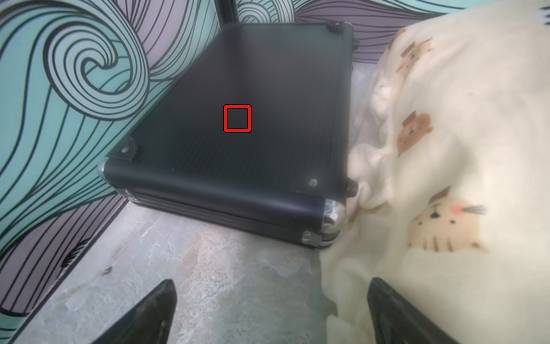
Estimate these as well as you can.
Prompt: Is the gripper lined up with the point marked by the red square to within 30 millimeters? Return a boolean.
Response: False

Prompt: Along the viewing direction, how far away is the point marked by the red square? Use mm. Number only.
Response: 180

